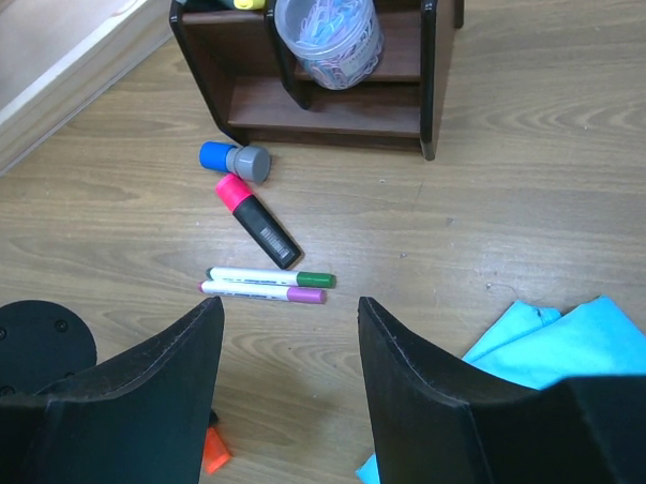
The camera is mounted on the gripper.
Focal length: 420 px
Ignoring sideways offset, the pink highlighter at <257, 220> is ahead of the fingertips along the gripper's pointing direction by 19.0cm.
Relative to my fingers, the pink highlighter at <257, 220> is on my left.
